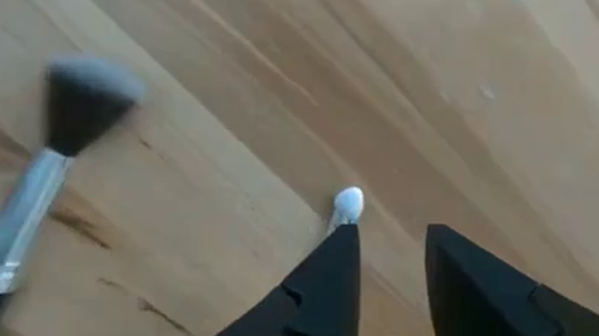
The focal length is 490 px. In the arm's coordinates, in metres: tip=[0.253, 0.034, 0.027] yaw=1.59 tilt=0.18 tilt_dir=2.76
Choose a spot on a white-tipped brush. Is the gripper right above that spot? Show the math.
White-tipped brush: pixel (350, 201)
Spot straight below the gripper: (376, 193)
Gap right in the image ~ -0.008 m
Gap up in the image ~ -0.003 m
Image right, in the arm's axes = (cos(yaw), sin(yaw)) = (cos(1.59), sin(1.59)) = (-0.019, 1.000)
Image up, in the arm's axes = (-sin(yaw), cos(yaw)) = (-1.000, -0.019)
Move = gap right * image right + gap up * image up = -0.008 * (-0.019, 1.000) + (-0.003) * (-1.000, -0.019) = (0.003, -0.008) m
New position = tip + move = (0.253, 0.034) + (0.003, -0.008) = (0.256, 0.026) m
Length of the move = sqrt(0.003**2 + (-0.008)**2) = 0.009 m
Lined up (within 0.02 m)? 0.009 < 0.02, so yes
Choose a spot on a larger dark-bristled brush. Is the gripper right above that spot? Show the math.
Larger dark-bristled brush: pixel (95, 91)
Spot straight below the gripper: (376, 193)
Gap right in the image ~ -0.077 m
Gap up in the image ~ 0.032 m
Image right, in the arm's axes = (cos(yaw), sin(yaw)) = (cos(1.59), sin(1.59)) = (-0.019, 1.000)
Image up, in the arm's axes = (-sin(yaw), cos(yaw)) = (-1.000, -0.019)
Move = gap right * image right + gap up * image up = -0.077 * (-0.019, 1.000) + 0.032 * (-1.000, -0.019) = (-0.031, -0.078) m
New position = tip + move = (0.253, 0.034) + (-0.031, -0.078) = (0.222, -0.044) m
Length of the move = sqrt((-0.031)**2 + (-0.078)**2) = 0.084 m
Lined up (within 0.02 m)? 0.084 >= 0.02, so no
